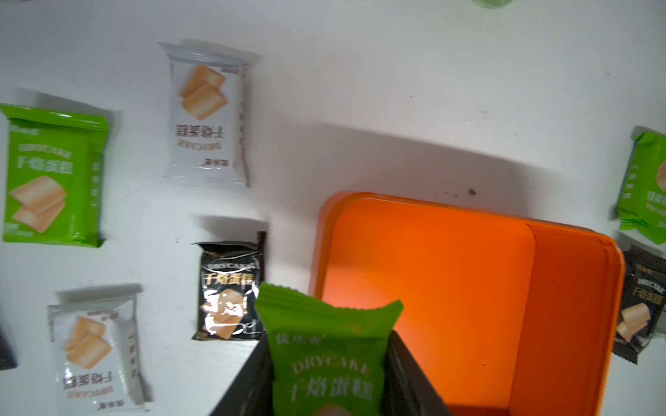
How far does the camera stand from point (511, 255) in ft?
0.653

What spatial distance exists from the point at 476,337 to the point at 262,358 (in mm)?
196

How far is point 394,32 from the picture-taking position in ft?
0.588

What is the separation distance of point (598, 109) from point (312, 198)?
252 millimetres

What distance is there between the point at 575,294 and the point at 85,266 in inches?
13.57

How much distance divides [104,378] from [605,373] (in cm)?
32.1

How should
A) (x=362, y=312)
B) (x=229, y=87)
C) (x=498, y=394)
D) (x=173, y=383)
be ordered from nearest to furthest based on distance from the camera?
1. (x=362, y=312)
2. (x=229, y=87)
3. (x=173, y=383)
4. (x=498, y=394)

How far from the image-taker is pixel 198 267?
17.4 cm

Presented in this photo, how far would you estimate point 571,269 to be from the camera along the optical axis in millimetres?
174

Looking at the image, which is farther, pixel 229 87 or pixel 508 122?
pixel 508 122

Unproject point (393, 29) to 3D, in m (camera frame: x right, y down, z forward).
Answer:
(0.046, -0.126, 0.179)

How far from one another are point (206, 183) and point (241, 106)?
56 millimetres

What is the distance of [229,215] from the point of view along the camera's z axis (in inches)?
6.85

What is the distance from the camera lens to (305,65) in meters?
0.174

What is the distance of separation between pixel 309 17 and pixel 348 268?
0.578 ft

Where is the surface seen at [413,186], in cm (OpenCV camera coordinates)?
(6.3, -1.6, 18.8)

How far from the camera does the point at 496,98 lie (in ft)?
0.629

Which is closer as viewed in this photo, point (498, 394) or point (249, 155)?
point (249, 155)

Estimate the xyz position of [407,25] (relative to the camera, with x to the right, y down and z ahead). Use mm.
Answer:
(56, -130, 180)

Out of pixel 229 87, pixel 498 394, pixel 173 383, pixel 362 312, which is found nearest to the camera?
pixel 362 312

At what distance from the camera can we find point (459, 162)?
0.628ft

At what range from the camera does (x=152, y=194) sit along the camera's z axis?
0.167 metres

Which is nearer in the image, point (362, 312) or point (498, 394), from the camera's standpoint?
point (362, 312)
